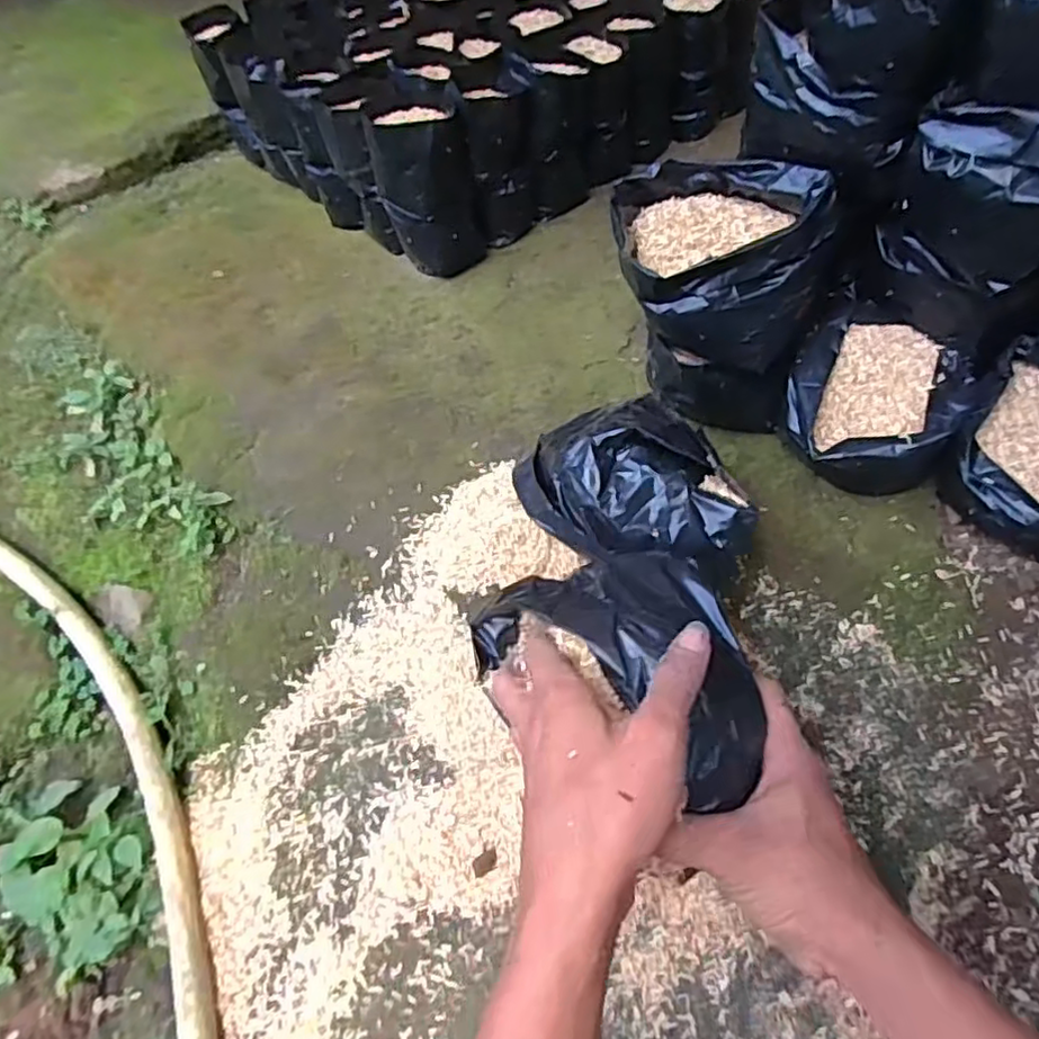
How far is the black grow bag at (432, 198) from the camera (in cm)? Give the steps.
Edges: (406, 99), (442, 278)
Actual span ≈ 20.3 cm
Span in the image = √((442 − 406)² + (278 − 99)²) = 183 px
Focal length ≈ 730 px
Distance = focal length × actual span ÷ span in the image = 730 × 20.3 ÷ 183 = 81.0 cm
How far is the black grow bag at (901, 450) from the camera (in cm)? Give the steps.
Edges: (918, 330), (830, 484)
Actual span ≈ 14.4 cm
Span in the image = √((918 − 830)² + (484 − 330)²) = 177 px
Distance = focal length × actual span ÷ span in the image = 730 × 14.4 ÷ 177 = 59.4 cm
